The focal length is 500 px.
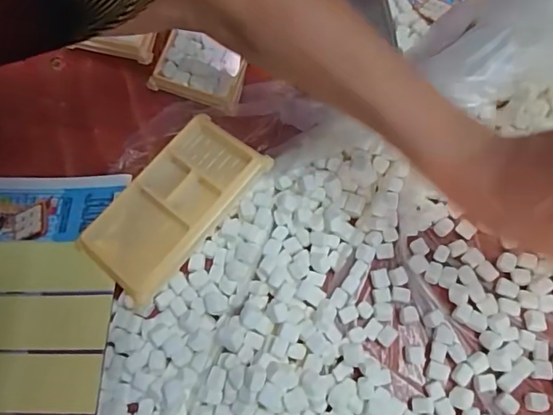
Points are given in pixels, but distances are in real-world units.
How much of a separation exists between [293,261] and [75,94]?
0.241 m

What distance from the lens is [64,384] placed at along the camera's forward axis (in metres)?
0.380

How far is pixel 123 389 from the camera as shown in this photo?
35.5 centimetres

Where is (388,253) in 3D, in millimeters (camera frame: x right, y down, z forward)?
(85, 34, 373)

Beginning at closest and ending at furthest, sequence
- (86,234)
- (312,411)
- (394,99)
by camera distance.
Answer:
(394,99) < (312,411) < (86,234)

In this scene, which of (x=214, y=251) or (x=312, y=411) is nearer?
(x=312, y=411)

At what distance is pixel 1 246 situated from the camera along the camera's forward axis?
1.310 feet

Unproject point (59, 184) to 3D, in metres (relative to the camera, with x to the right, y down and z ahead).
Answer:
(-0.171, -0.019, 0.409)

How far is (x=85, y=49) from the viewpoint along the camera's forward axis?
441 millimetres

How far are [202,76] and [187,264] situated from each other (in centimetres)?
15.7

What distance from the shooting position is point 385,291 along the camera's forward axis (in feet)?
1.199

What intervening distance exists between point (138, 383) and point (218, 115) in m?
0.212

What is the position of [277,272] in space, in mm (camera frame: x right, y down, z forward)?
(1, 46, 364)

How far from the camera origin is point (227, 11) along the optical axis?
0.274m

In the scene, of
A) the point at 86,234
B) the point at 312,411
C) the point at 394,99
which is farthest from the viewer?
the point at 86,234

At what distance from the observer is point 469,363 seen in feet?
1.124

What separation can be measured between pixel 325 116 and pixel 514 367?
0.225 metres

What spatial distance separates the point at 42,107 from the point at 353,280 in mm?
301

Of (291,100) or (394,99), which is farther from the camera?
(291,100)

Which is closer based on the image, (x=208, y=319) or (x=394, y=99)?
(x=394, y=99)

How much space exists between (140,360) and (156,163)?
0.470ft

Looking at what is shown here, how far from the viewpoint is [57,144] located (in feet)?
1.403

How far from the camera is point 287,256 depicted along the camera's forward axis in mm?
377
